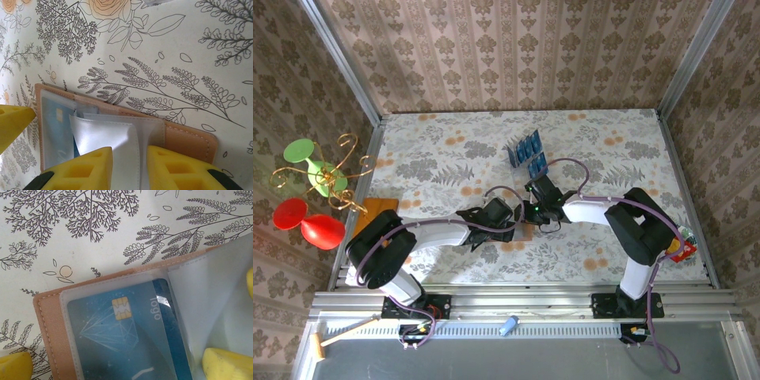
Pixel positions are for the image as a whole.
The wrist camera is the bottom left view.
> teleop check: sideways distance from claw to the open card holder @ 47,336? (Unit: mm) Say it as you would aloud.
Forty millimetres to the left
> how far ahead along the gripper direction is the open card holder @ 47,336
(Unit: mm) Say it as you would aloud.
Nine millimetres
